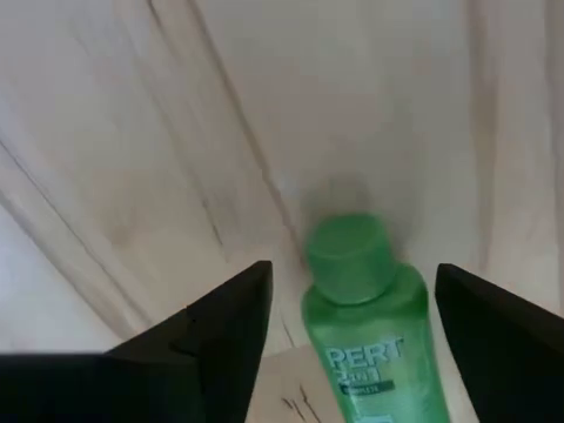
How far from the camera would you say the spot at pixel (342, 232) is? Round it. Its depth is about 11 centimeters.
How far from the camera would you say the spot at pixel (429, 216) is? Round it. Its depth is about 11 centimeters.
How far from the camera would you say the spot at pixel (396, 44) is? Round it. Its depth is about 9 centimeters.
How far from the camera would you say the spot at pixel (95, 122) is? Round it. Its depth is about 10 centimeters.
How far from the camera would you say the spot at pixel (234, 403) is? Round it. Its depth is about 8 centimeters.
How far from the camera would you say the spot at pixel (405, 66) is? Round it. Its depth is about 10 centimeters.
